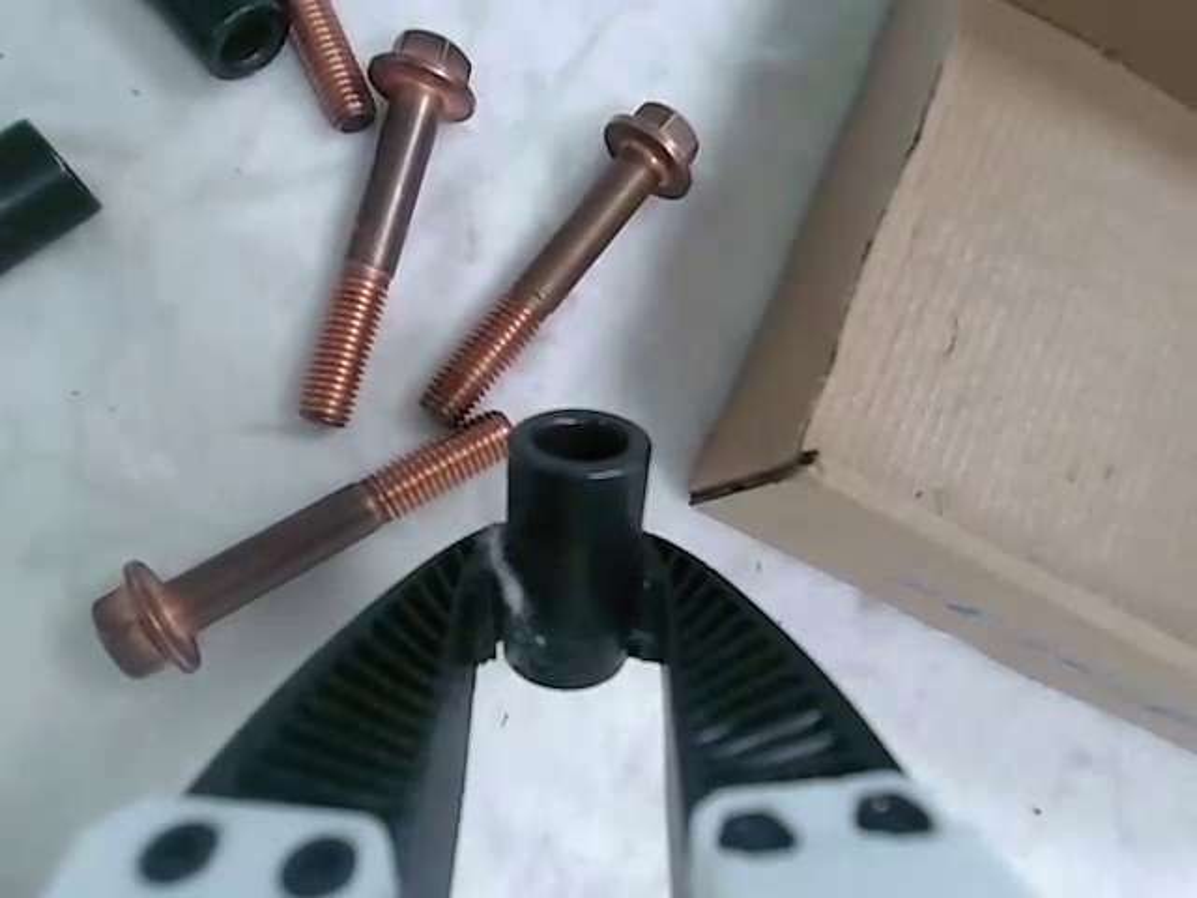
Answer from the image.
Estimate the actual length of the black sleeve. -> 4.3 centimetres
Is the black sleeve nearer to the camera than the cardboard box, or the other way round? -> the black sleeve
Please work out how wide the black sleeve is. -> 2.2 centimetres
